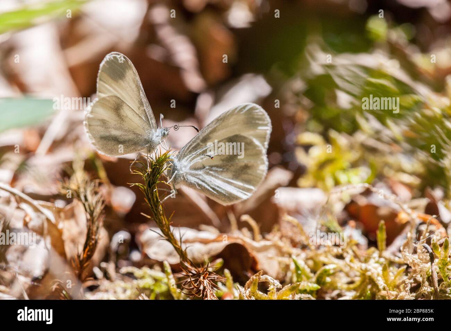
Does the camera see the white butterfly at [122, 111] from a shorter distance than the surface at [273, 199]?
Yep
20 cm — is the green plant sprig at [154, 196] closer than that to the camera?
Yep
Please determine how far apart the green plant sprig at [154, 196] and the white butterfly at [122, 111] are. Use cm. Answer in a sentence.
The actual distance between the green plant sprig at [154, 196] and the white butterfly at [122, 111] is close to 2 cm.
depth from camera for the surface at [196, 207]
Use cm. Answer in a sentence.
The surface at [196, 207] has a depth from the camera of 16 cm.
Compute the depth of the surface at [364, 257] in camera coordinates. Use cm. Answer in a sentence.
Relative to the camera, the surface at [364, 257] sits at a depth of 14 cm.
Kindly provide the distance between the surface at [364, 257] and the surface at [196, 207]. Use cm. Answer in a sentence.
Going straight from the surface at [364, 257] to the surface at [196, 207] covers 5 cm.
